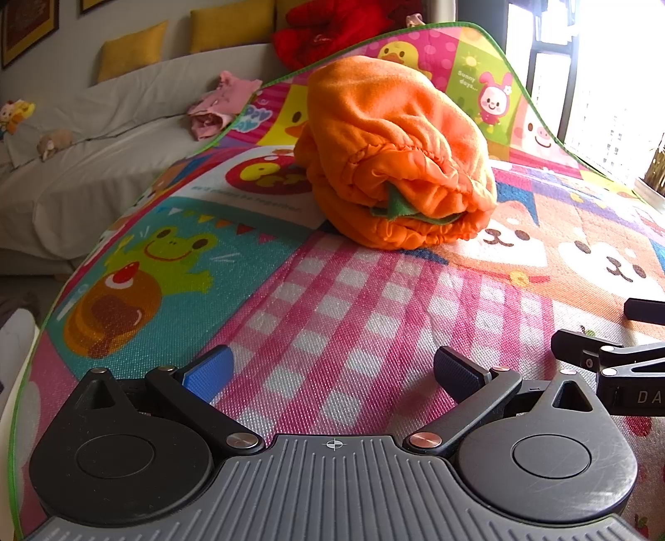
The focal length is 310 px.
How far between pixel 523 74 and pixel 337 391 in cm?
385.4

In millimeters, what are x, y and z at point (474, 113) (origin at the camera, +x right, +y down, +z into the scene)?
(311, -356, 568)

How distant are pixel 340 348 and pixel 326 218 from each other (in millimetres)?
133

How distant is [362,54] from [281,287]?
2.042 feet

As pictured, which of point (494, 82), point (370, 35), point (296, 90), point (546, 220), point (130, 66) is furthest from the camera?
point (130, 66)

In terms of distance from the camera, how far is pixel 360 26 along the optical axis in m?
0.807

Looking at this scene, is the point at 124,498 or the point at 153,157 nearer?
the point at 124,498

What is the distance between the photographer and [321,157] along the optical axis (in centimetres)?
20.1

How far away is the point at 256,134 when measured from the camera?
0.705 metres

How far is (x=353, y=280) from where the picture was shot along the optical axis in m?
0.204

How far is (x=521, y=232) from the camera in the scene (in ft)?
0.844

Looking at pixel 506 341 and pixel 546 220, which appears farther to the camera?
pixel 546 220

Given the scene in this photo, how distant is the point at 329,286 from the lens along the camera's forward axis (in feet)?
0.655

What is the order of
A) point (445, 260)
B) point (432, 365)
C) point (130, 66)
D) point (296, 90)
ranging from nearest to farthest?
1. point (432, 365)
2. point (445, 260)
3. point (296, 90)
4. point (130, 66)

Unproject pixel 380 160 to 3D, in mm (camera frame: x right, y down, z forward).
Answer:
(27, -67, 172)

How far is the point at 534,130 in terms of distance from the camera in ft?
1.890

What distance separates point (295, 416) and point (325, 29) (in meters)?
1.199

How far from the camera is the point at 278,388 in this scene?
143 millimetres

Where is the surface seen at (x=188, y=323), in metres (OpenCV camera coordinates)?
(-0.087, 0.029, 0.170)

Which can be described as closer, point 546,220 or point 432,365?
point 432,365

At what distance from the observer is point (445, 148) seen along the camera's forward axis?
18.7 cm

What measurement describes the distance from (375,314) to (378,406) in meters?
0.059

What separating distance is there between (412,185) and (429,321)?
8.1cm
